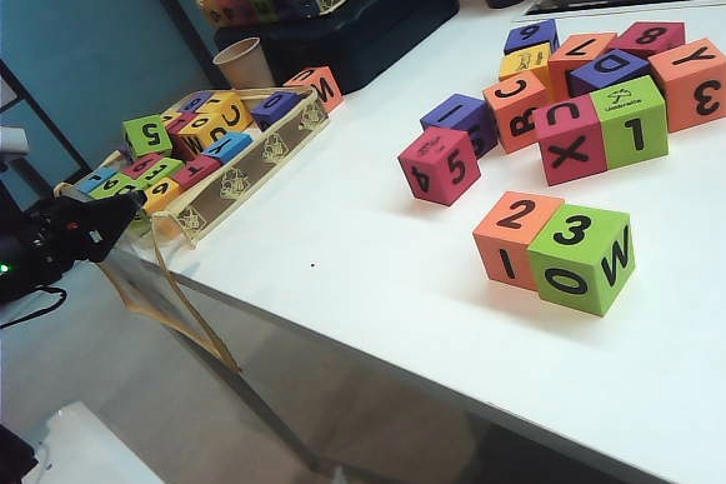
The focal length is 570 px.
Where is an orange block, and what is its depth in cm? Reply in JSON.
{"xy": [517, 218], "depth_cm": 41.1}
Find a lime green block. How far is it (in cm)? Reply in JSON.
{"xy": [581, 253], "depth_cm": 36.5}
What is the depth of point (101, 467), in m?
0.461
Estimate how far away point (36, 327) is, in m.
2.221
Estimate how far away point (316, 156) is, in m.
0.720
